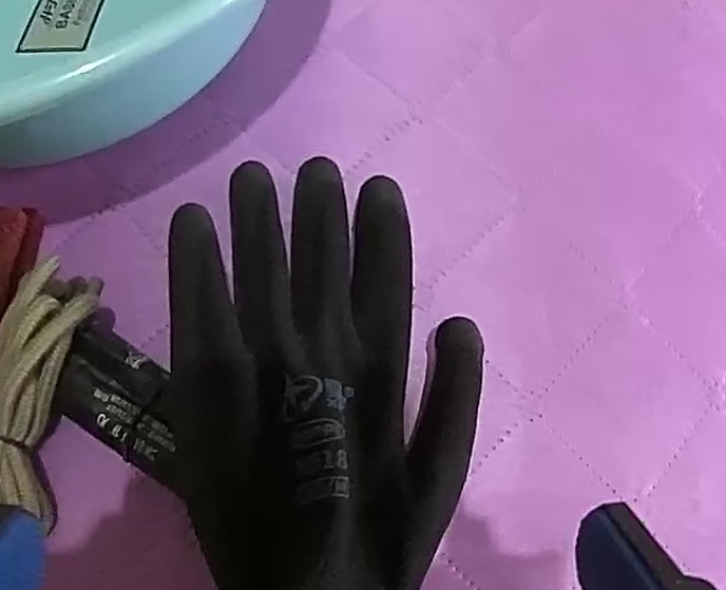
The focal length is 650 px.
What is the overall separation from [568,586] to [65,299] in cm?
21.4

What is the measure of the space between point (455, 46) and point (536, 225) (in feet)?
0.322

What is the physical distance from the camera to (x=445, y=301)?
0.247m

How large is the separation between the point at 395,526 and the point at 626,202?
0.174m

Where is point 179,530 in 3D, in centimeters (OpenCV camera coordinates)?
(-6.4, 8.3, 21.2)

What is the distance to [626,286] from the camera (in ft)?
0.833

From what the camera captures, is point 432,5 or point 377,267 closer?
point 377,267

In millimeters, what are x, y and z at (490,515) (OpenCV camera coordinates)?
(46, 78, 220)

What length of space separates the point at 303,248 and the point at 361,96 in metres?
0.100

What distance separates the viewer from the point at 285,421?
0.591 ft

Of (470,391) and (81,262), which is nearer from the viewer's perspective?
(470,391)

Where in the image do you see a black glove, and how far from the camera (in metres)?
[314, 415], 0.179 metres

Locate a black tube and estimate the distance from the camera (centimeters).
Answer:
(114,392), 20.2 centimeters

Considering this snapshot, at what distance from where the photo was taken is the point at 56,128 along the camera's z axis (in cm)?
20.7

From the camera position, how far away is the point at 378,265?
21.6cm

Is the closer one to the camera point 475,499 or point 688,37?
point 475,499

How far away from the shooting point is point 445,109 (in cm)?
27.8

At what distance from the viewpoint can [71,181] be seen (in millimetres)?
256

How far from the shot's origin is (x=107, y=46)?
16.6cm
